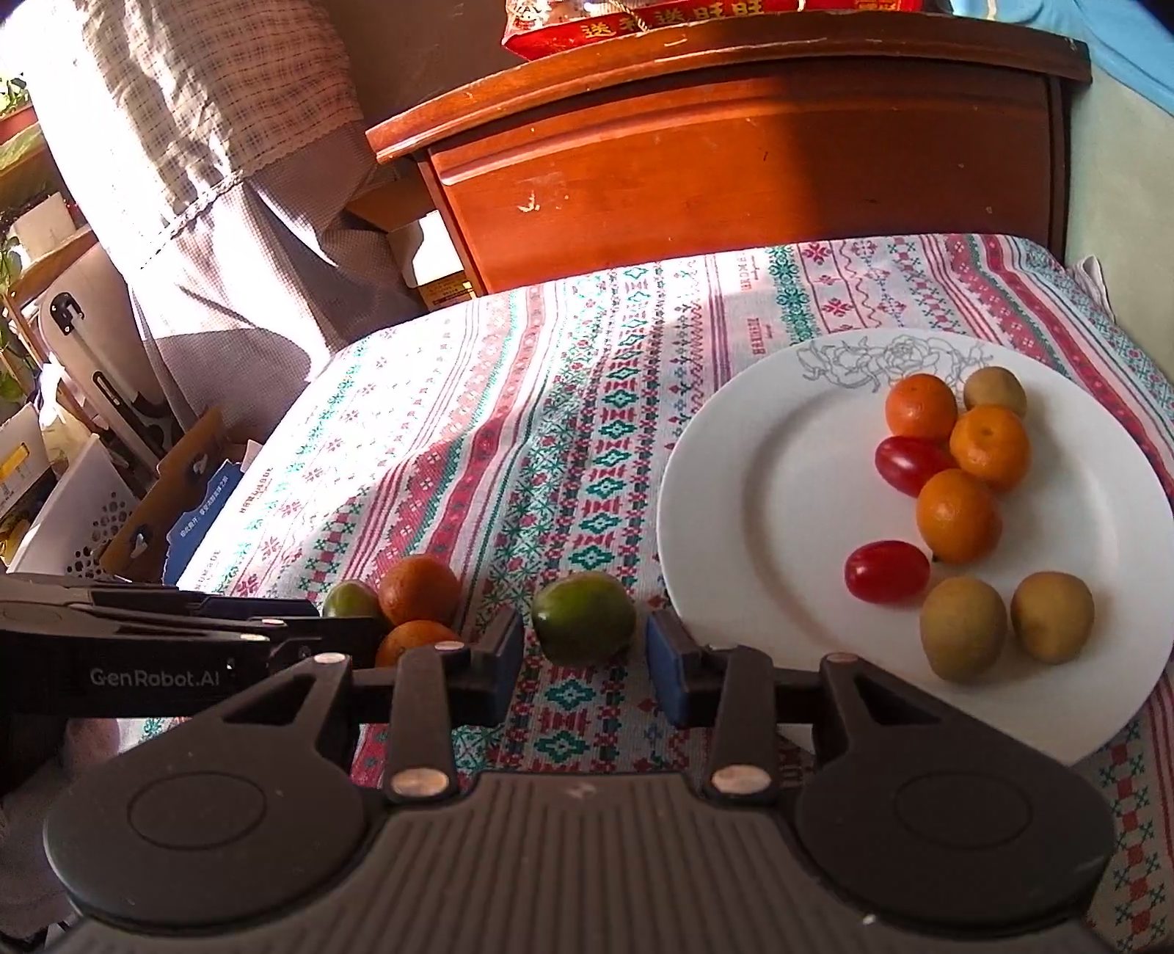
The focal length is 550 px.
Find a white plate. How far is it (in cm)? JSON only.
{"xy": [772, 488], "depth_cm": 19.1}
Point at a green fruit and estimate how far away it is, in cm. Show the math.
Position in the image: (585, 617)
Edge pixels: (537, 638), (631, 600)
Apparent span = √((631 - 537)² + (638 - 600)²) = 101 px
True span ≈ 3.0 cm
Distance = focal length × true span / apparent span = 550 × 3.0 / 101 = 16.3 cm
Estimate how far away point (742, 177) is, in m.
0.287
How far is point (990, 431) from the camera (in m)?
0.146
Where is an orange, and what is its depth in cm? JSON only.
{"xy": [960, 525], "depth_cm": 13.1}
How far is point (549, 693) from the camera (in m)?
0.167
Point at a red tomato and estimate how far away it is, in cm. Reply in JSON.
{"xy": [886, 571], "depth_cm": 14.0}
